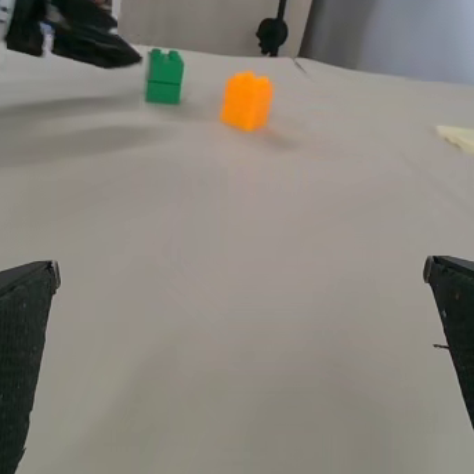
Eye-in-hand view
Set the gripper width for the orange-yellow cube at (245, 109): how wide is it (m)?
approximately 0.041 meters
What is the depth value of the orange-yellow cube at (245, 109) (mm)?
approximately 466 millimeters
